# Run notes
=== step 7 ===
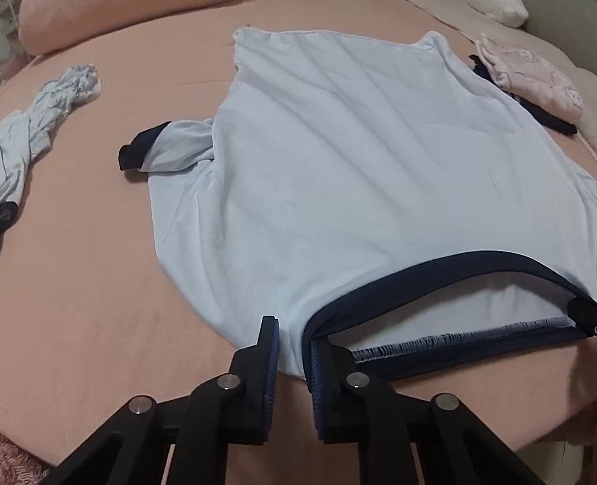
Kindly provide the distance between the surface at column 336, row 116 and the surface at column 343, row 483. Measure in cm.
23.6
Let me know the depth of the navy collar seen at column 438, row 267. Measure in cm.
12.7
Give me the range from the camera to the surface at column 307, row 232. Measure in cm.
14.9
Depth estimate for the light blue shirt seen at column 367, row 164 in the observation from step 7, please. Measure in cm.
18.0
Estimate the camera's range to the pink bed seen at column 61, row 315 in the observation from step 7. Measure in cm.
12.5
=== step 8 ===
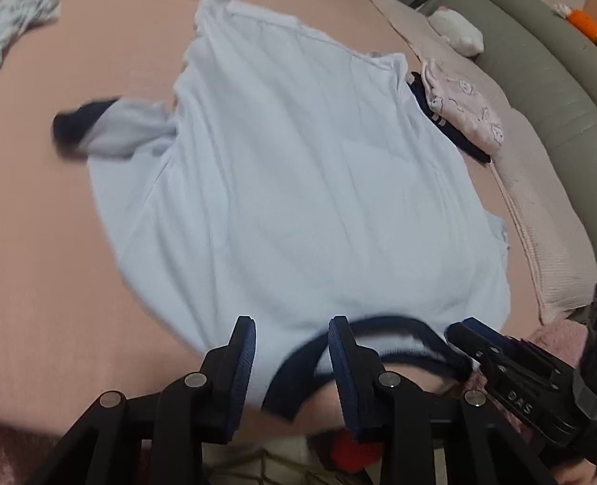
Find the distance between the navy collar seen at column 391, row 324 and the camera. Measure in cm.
18.6
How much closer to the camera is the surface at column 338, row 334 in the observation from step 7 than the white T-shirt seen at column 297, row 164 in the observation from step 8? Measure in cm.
7.5
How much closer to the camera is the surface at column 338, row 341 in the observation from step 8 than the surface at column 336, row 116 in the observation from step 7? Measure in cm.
11.4
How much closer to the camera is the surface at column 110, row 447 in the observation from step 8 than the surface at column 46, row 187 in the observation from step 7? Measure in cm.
14.3
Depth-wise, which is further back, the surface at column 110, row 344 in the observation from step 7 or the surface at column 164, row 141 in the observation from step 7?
surface at column 164, row 141 in the observation from step 7
